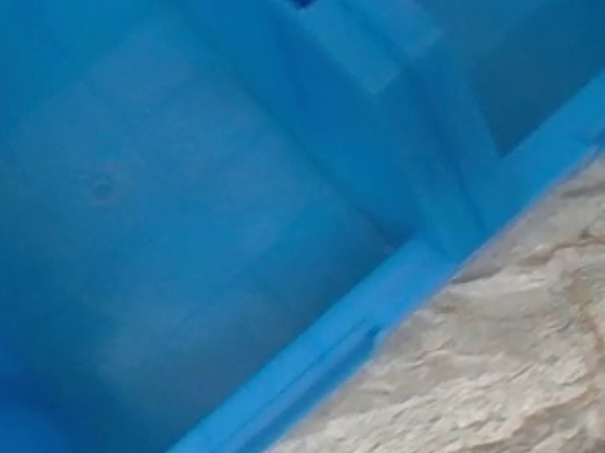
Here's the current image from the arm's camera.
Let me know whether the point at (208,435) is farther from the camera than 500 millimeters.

no

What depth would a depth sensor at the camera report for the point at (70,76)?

around 307 millimeters

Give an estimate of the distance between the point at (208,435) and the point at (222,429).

around 4 millimeters

